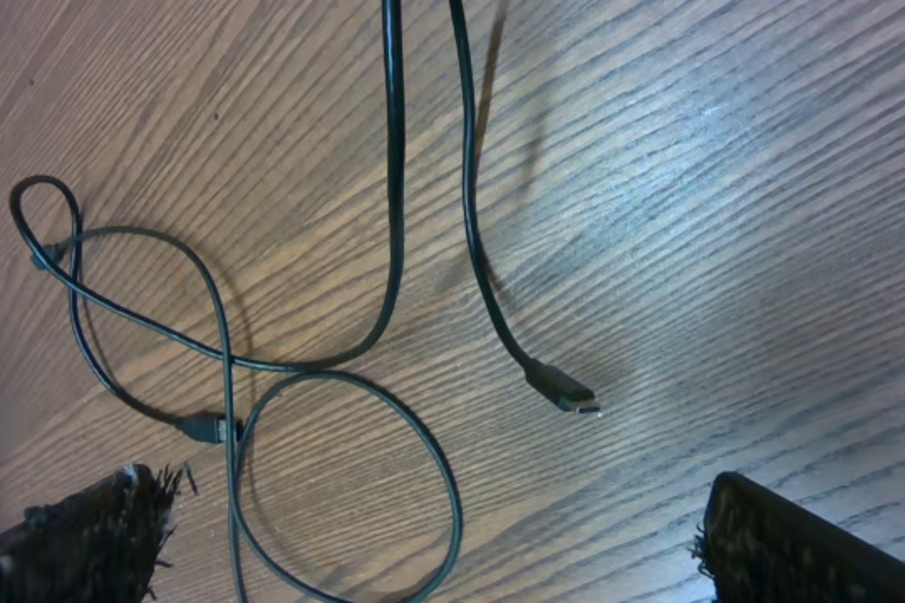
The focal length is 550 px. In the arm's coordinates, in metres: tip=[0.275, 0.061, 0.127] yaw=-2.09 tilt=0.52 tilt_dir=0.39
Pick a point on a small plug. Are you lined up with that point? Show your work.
Small plug: at (567, 392)
Where the gripper would land: (586, 352)
Gap right in the image: about -0.008 m
Gap up in the image: about -0.017 m
Image right, in the arm's axes = (cos(yaw), sin(yaw)) = (cos(-2.09), sin(-2.09)) = (-0.496, -0.868)
Image up, in the arm's axes = (-sin(yaw), cos(yaw)) = (0.868, -0.496)
Move = gap right * image right + gap up * image up = -0.008 * (-0.496, -0.868) + (-0.017) * (0.868, -0.496) = (-0.011, 0.015) m
Goal = tip + move = (0.275, 0.061) + (-0.011, 0.015) = (0.264, 0.076) m
Distance to move = sqrt((-0.011)^2 + 0.015^2) = 0.019 m
Lined up (within 0.02 m)? 0.019 < 0.02, so yes
